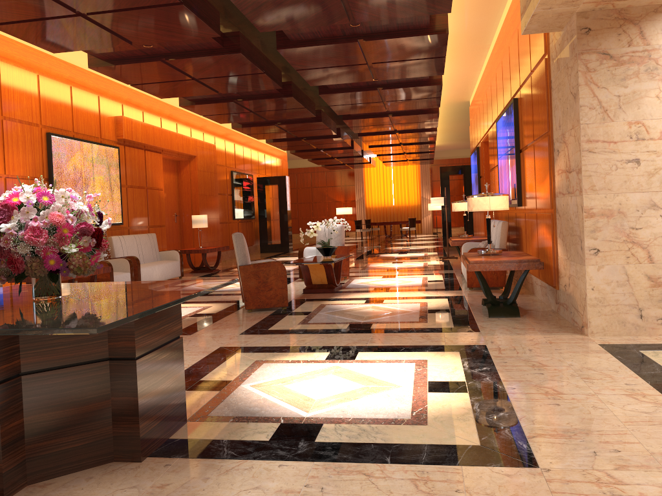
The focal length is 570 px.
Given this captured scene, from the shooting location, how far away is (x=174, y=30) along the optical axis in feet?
21.0

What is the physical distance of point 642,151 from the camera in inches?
187

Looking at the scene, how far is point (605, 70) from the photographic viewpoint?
4.78m

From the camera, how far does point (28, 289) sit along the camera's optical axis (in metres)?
3.59

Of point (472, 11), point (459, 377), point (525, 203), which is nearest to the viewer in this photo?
point (459, 377)

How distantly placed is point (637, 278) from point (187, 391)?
3701 millimetres

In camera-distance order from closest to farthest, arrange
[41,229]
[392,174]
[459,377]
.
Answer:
[41,229] < [459,377] < [392,174]

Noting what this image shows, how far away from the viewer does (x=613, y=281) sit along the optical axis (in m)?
4.80

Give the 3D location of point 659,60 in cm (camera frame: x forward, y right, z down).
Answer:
(470, 270, -135)

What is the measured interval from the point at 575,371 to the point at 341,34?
494 cm

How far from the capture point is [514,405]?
324 centimetres

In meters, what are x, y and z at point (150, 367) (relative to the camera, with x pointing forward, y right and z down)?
(2.82, -0.89, 0.70)

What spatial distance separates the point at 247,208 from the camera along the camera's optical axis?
1813cm

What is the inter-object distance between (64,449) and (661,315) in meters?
4.50

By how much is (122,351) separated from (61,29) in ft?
15.9

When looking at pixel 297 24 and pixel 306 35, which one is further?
pixel 306 35

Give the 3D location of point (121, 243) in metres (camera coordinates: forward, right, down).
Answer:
(10.10, -3.69, 0.32)

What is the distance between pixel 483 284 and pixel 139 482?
425 centimetres

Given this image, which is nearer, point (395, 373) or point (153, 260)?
point (395, 373)

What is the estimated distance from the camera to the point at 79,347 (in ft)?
8.66

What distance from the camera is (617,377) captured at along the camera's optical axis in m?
3.68

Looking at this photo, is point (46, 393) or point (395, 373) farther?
point (395, 373)

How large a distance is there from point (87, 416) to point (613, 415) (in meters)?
2.65
